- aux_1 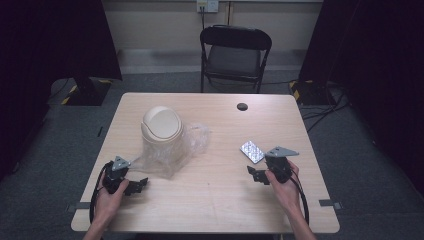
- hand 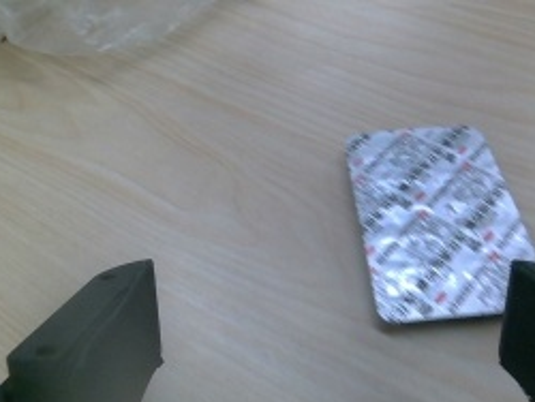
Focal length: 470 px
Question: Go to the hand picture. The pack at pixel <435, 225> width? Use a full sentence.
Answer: The breadth of the pack at pixel <435, 225> is about 0.06 metres.

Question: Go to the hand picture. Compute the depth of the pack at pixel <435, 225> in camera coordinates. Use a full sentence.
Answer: The estimated depth of the pack at pixel <435, 225> from the camera is 0.17 metres.

